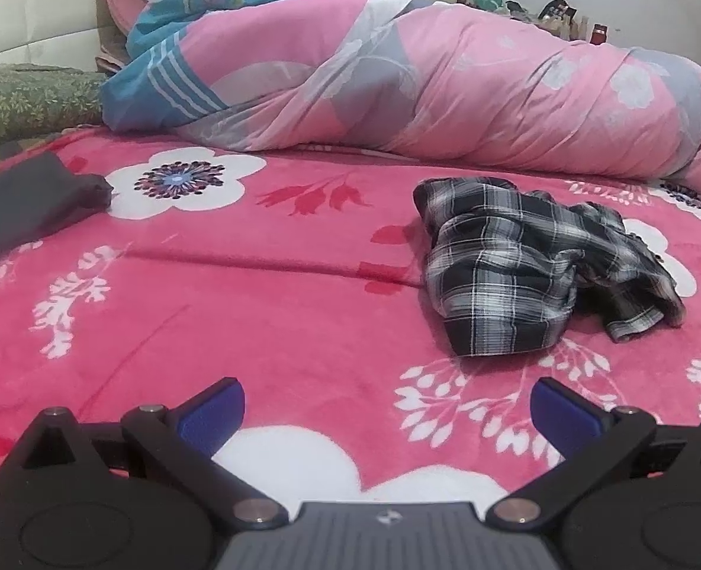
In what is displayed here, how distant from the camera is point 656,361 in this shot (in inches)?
13.43

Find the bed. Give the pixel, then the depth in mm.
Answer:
(266, 323), 368 mm

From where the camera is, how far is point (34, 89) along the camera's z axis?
2.217 feet

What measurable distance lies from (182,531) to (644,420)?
3.77 inches

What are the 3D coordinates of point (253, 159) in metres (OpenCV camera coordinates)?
(-0.155, -0.195, 0.670)

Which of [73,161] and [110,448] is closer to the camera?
[110,448]

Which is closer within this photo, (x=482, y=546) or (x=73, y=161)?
(x=482, y=546)

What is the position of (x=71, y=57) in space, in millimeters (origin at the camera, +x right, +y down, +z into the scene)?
(-775, -603, 925)

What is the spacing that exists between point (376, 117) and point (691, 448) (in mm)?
625

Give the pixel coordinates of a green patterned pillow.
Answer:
(11,101)

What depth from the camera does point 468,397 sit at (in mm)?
313

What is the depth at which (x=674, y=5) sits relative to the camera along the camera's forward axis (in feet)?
5.241

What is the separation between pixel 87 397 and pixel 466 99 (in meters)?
0.596

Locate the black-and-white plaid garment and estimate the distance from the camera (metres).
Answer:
(526, 267), 0.347 metres

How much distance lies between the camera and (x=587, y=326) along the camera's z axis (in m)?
0.378

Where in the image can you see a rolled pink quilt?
[473,86]

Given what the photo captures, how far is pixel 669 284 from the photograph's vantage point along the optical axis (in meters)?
0.363

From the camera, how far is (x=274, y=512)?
0.063m

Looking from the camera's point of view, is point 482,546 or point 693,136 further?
point 693,136

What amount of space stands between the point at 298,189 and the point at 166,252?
213 millimetres

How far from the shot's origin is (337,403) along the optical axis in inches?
11.98
